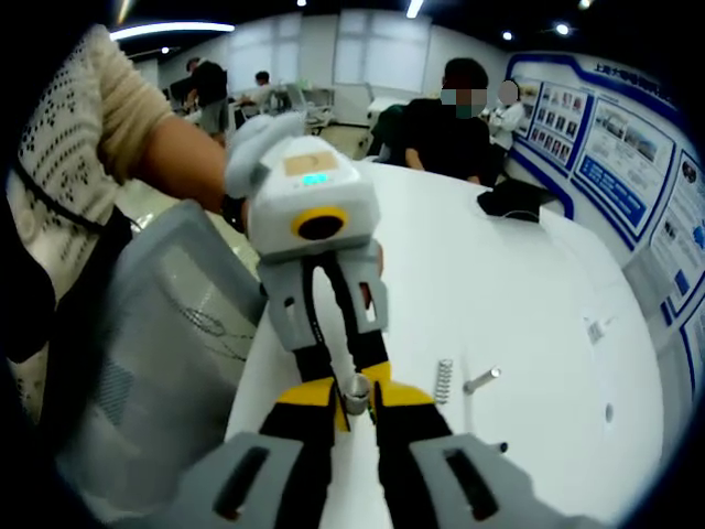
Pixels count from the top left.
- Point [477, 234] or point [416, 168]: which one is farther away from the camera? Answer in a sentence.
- Between point [477, 234] and point [416, 168], the object deeper in the scene is point [416, 168].
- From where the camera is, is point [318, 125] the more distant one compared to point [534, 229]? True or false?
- true
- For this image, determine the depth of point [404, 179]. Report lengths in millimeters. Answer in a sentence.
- Point [404, 179] has a depth from the camera of 562 mm.
